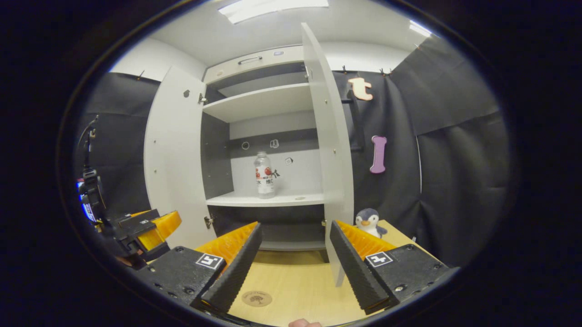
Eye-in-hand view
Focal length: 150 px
<question>What's the length of the vector from the toy penguin at <369, 222> to the spot at <395, 227>?</question>
<answer>64 centimeters</answer>
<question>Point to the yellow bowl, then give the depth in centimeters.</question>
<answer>I can't tell, because I don't see any yellow bowl.</answer>
<question>Find a bottle and give the pixel.</question>
<answer><264, 175></answer>
<question>Depth of the spot at <415, 172> from the viewer?</question>
<answer>78 centimeters</answer>
<question>what is distance of the spot at <228, 96> to the camera</question>
<answer>68 centimeters</answer>
